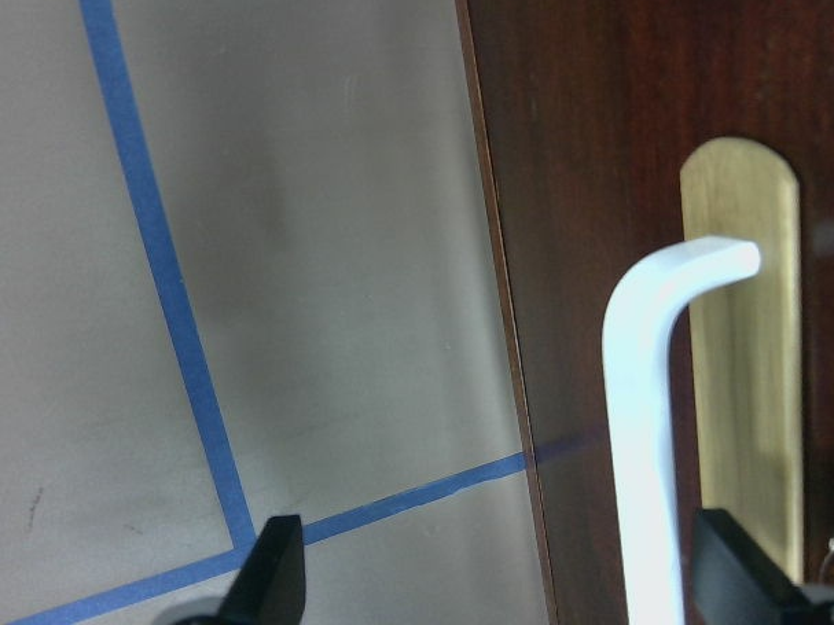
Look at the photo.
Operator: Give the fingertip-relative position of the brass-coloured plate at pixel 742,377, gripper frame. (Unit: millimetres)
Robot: 54 mm right / 42 mm up / 13 mm back
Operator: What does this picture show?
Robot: A gripper's dark fingers are near a white curved handle on a gold-coloured plate fixed to a dark brown wood-look panel, beside a light grey surface with blue lines.
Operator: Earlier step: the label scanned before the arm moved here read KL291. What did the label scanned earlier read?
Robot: KL291
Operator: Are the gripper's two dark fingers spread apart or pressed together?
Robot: Spread apart
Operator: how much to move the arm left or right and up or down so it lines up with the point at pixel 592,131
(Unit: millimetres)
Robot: 31 mm right / 103 mm up
